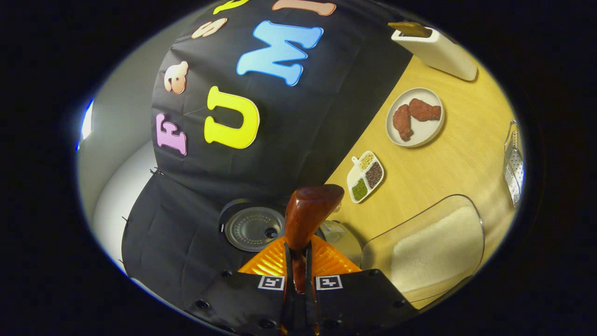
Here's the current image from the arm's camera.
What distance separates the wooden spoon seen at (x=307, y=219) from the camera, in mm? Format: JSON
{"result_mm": 85}
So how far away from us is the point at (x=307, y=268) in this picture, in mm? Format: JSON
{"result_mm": 78}
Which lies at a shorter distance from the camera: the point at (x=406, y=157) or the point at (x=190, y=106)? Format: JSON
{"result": "point at (x=406, y=157)"}
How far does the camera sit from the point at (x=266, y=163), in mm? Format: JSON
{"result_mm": 766}
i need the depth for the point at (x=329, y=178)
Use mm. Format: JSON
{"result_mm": 799}
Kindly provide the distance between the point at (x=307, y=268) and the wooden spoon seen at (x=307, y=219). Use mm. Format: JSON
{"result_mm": 39}
